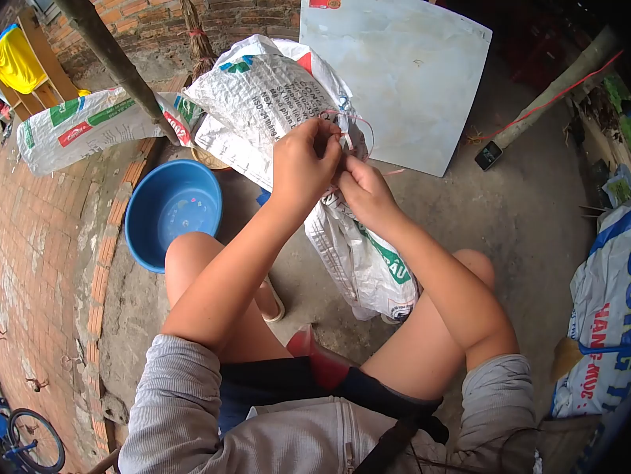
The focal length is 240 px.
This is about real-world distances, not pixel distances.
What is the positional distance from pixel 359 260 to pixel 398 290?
3.75 inches

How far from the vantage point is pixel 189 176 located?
2.725 ft

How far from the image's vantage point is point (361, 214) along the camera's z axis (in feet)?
0.938

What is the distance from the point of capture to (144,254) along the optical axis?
79.6cm

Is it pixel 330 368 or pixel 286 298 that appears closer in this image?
pixel 330 368

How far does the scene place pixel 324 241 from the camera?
0.425 metres

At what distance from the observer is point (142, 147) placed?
826 mm

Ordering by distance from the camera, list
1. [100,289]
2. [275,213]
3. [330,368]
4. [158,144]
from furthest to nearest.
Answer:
[158,144] > [100,289] > [330,368] > [275,213]

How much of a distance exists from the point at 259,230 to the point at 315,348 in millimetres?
352

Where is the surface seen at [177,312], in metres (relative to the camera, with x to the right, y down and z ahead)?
(-0.167, 0.093, 0.253)

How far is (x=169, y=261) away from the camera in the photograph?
1.058 feet

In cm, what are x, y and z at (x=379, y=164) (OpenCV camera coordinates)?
(25.1, -27.8, 88.5)

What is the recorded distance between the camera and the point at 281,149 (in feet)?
0.829

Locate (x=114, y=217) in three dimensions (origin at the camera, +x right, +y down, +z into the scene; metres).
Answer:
(-0.835, -0.080, 0.755)

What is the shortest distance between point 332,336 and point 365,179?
0.659 m

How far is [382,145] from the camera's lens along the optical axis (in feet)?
2.715

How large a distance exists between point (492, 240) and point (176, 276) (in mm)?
1088

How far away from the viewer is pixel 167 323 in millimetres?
252

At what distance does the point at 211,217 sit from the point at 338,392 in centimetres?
73.1

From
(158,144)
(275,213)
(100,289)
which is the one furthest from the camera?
(158,144)

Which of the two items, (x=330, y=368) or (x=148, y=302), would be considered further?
(x=148, y=302)

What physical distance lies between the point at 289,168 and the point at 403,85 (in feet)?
2.206
